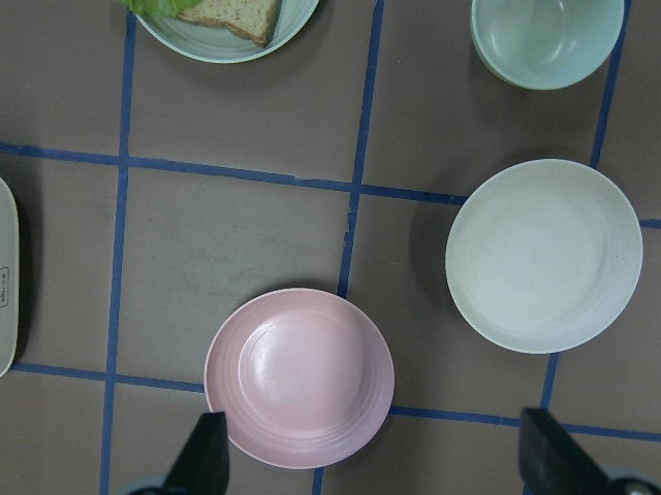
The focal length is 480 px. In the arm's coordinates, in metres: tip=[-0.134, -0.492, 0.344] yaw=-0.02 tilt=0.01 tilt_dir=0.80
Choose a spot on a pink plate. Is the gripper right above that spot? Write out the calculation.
Pink plate: pixel (300, 375)
Spot straight below the gripper: (344, 268)
Gap right in the picture ≈ -0.052 m
Gap up in the picture ≈ -0.120 m
Picture right, in the arm's axes = (cos(yaw), sin(yaw)) = (cos(-0.02), sin(-0.02)) = (1.000, -0.020)
Picture up, in the arm's axes = (-sin(yaw), cos(yaw)) = (0.020, 1.000)
Move = gap right * picture right + gap up * picture up = -0.052 * (1.000, -0.020) + (-0.120) * (0.020, 1.000) = (-0.054, -0.119) m
Target = tip + move = (-0.134, -0.492) + (-0.054, -0.119) = (-0.188, -0.611) m
Length of the move = sqrt((-0.054)^2 + (-0.119)^2) = 0.131 m
Lined up (within 0.02 m)? 0.131 >= 0.02, so no
